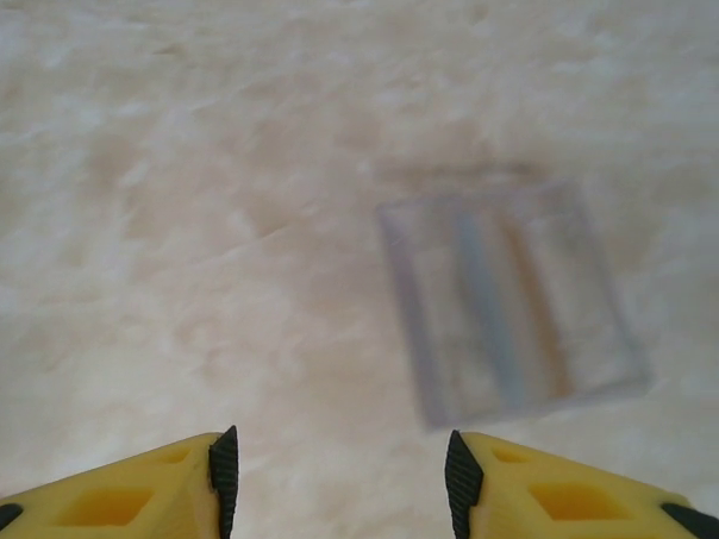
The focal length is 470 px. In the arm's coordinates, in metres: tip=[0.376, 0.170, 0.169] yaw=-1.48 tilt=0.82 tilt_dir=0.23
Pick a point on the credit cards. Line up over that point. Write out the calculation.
Credit cards: at (511, 304)
Going straight down, the gripper lands at: (386, 454)
Error right in the image ≈ 0.072 m
Error up in the image ≈ 0.078 m
Image right, in the arm's axes = (cos(yaw), sin(yaw)) = (cos(-1.48), sin(-1.48)) = (0.091, -0.996)
Image up, in the arm's axes = (-sin(yaw), cos(yaw)) = (0.996, 0.091)
Move = error right × image right + error up × image up = 0.072 × (0.091, -0.996) + 0.078 × (0.996, 0.091) = (0.084, -0.065) m
Goal = tip + move = (0.376, 0.170) + (0.084, -0.065) = (0.460, 0.105) m
Length of the move = √(0.084² + (-0.065)²) = 0.106 m
Lined up before moving (within 0.02 m)? 0.106 ≥ 0.02, so no
